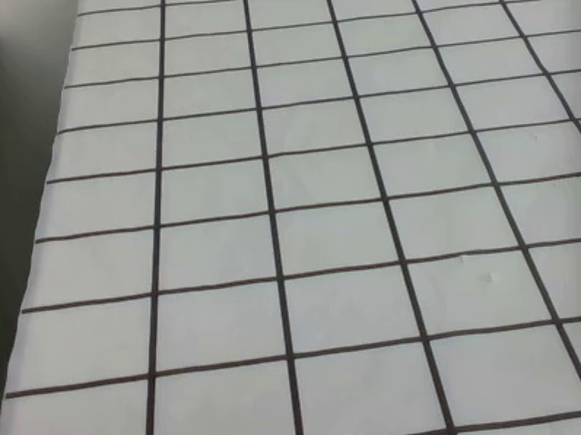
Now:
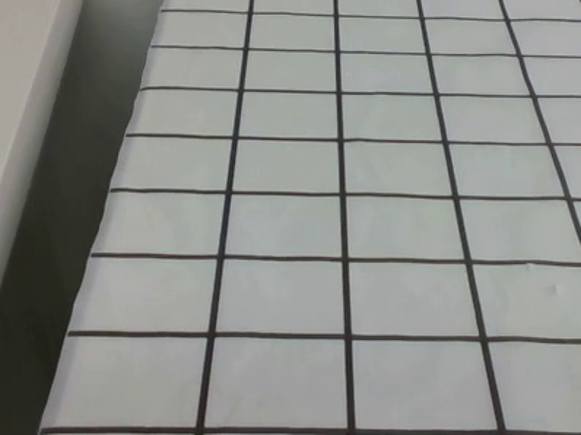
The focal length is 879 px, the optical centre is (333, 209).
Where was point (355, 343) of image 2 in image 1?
[297, 362]
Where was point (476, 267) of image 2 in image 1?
[411, 267]
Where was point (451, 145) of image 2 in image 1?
[375, 146]
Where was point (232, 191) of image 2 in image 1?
[161, 225]
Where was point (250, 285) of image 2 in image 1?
[186, 318]
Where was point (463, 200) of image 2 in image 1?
[392, 201]
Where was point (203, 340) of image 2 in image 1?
[144, 382]
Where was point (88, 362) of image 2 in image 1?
[28, 423]
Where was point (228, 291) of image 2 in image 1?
[165, 328]
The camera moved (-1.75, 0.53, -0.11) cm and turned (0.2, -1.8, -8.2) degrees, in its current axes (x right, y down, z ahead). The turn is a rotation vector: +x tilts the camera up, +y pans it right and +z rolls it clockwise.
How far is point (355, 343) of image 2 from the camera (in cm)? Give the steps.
Same point in image 1: (297, 362)
Lens distortion: small
Without the rotation = (297, 362) rotated by (-0.2, 1.8, 8.2) degrees = (303, 360)
Parallax in x = 303 - 355 = -52 px
Pixels from centre = 303 - 333 = -30 px
Depth = (focal length × move right - pixels from centre × move ahead) / parallax = (879 × (-1.75) - (-30) × (-0.11)) / (-52) = (-1538.25 - 3.3) / (-52) = -1541.55 / (-52) = 29.6 cm
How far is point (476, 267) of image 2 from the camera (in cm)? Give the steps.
Same point in image 1: (411, 267)
Lens distortion: small
Without the rotation = (411, 267) rotated by (-0.2, 1.8, 8.2) degrees = (430, 283)
Parallax in x = 430 - 476 = -46 px
Pixels from centre = 430 - 333 = 97 px
Depth = (focal length × move right - pixels from centre × move ahead) / parallax = (879 × (-1.75) - 97 × (-0.11)) / (-46) = (-1538.25 - (-10.67)) / (-46) = -1527.58 / (-46) = 33.2 cm
